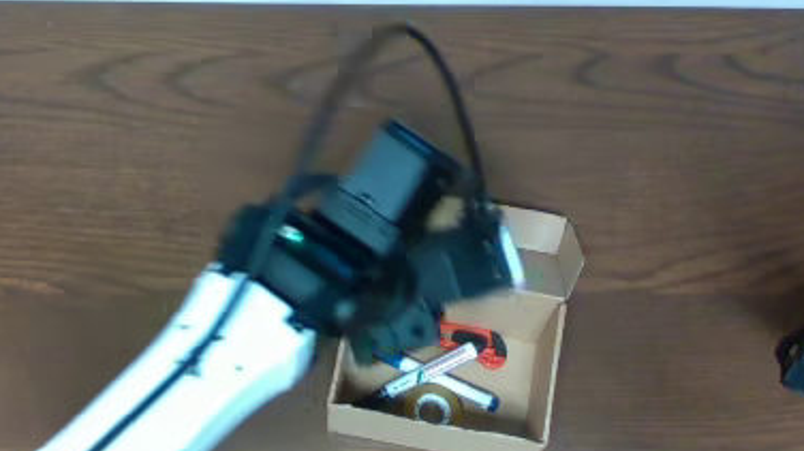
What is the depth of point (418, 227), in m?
0.578
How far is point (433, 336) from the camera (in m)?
0.665
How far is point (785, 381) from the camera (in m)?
0.704
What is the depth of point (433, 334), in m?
0.665
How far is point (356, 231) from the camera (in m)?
0.555
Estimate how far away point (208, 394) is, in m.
0.463
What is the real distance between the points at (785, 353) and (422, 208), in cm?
35.8
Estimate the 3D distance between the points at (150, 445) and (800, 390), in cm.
49.4
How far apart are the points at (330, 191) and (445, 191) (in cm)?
7.0
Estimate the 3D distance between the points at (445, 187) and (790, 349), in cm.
35.6
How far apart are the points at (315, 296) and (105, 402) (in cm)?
11.7
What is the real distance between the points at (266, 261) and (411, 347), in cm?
19.7
